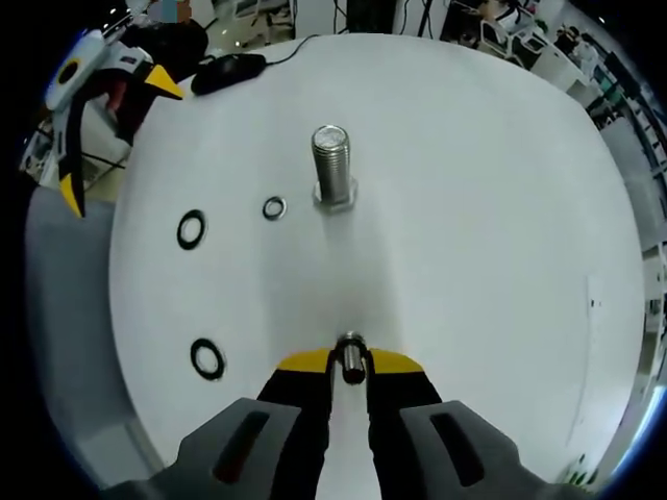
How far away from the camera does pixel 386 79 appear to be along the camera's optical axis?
0.627 ft

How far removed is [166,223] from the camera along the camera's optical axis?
161 millimetres

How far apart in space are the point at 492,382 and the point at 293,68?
15.54 inches

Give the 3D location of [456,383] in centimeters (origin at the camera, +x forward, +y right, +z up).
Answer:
(13.0, 8.8, -9.8)

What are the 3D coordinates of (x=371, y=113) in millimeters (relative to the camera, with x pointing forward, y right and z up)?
(179, 29, 136)

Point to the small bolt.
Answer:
[353,359]

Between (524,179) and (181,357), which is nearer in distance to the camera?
(181,357)

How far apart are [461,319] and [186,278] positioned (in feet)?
0.720

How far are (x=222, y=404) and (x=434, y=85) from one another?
1.284 feet

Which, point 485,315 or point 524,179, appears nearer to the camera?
point 485,315

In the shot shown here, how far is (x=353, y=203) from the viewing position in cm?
16.0

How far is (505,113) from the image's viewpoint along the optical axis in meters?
0.186

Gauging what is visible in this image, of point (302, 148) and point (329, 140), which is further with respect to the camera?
point (302, 148)

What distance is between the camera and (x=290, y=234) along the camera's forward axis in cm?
15.6

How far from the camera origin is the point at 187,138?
18.2 centimetres

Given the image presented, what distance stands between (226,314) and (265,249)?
0.189 feet

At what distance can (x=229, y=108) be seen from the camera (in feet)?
0.613

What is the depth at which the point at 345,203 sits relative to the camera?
15.3cm
